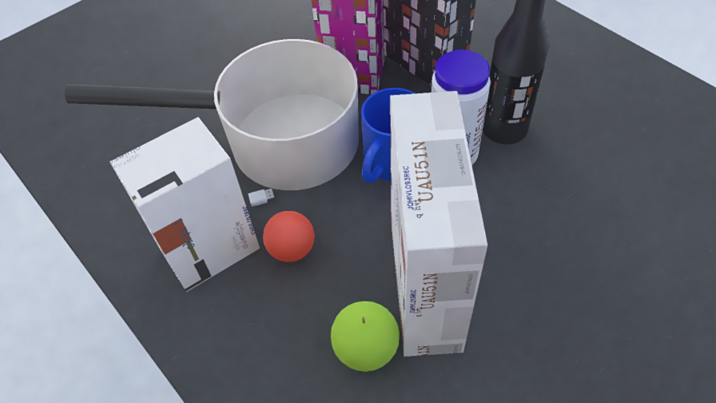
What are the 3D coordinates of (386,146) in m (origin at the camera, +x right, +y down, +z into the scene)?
(0.033, -0.063, 0.727)

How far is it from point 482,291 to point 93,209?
476 mm

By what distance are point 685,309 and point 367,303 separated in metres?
0.336

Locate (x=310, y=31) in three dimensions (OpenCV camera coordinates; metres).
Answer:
(-0.072, -0.255, 0.950)

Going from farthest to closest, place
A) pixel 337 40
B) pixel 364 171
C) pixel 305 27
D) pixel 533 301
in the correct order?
1. pixel 305 27
2. pixel 337 40
3. pixel 364 171
4. pixel 533 301

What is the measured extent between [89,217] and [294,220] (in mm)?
270

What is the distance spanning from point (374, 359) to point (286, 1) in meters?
0.625

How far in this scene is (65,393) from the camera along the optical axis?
1.394 meters

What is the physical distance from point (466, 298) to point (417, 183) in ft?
0.373

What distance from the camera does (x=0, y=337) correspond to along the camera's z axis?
1481 mm

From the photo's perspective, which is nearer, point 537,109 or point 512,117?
point 512,117

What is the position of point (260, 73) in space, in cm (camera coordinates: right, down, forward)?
(-12.7, -16.6, 82.2)

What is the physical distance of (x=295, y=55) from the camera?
0.814 m

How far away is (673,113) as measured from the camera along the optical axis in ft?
2.692

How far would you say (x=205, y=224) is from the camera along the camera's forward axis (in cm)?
64.1

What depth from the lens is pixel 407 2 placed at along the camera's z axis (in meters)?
0.800

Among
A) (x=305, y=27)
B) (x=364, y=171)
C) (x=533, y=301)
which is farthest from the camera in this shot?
(x=305, y=27)

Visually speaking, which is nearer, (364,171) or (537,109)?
(364,171)

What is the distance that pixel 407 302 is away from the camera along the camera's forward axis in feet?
1.793

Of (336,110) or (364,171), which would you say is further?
(336,110)

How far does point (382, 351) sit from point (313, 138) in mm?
249

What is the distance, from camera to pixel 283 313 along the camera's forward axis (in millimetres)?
680

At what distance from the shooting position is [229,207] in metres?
0.646
